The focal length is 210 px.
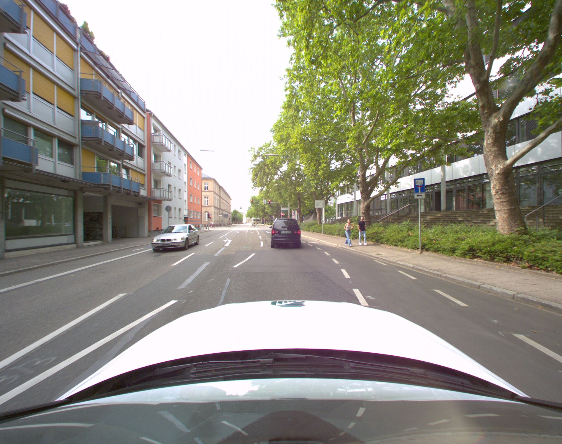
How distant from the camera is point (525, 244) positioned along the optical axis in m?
6.19

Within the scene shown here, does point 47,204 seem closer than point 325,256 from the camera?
No

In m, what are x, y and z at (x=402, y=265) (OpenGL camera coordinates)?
(4.16, -1.58, -7.47)

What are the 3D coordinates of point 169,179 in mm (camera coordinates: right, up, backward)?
(-14315, 5066, -26141)

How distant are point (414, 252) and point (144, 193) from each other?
2237 centimetres

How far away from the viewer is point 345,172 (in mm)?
16539

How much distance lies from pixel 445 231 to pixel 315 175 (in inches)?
546

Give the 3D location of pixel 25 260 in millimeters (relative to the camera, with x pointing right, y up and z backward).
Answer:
(-10404, -1587, -8438)

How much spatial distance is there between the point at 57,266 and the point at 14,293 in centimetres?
385

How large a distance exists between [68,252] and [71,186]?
12.5ft

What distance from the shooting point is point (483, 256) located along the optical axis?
6839mm

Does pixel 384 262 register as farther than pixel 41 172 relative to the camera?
No

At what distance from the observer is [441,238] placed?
9194 mm

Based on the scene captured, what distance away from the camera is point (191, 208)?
3533 cm

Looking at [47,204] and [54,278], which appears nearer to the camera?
[54,278]

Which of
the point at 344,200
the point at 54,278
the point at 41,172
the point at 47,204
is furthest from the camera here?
the point at 344,200

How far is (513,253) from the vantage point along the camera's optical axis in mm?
6019

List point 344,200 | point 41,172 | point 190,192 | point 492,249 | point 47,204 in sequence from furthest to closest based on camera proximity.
1. point 344,200
2. point 190,192
3. point 47,204
4. point 41,172
5. point 492,249

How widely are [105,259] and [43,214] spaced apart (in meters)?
6.54

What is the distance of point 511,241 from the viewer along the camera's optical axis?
633 centimetres

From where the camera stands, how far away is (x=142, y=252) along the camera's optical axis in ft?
37.4

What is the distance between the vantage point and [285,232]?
37.8ft

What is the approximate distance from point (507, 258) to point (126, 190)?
65.8 ft
